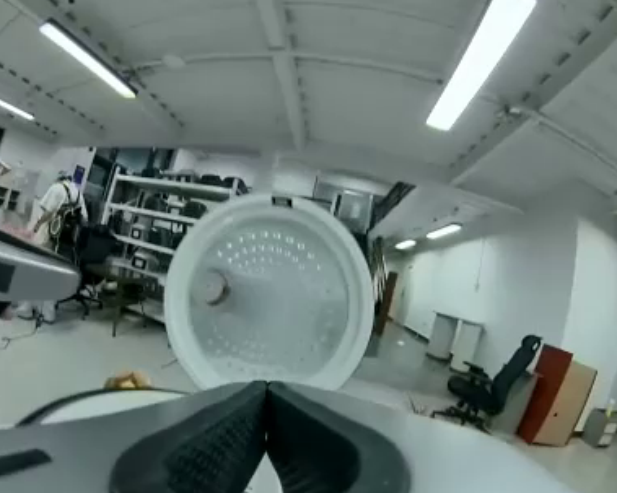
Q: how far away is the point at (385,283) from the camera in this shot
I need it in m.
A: 4.79
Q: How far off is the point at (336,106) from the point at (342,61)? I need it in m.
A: 0.64
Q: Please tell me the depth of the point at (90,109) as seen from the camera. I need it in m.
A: 2.74
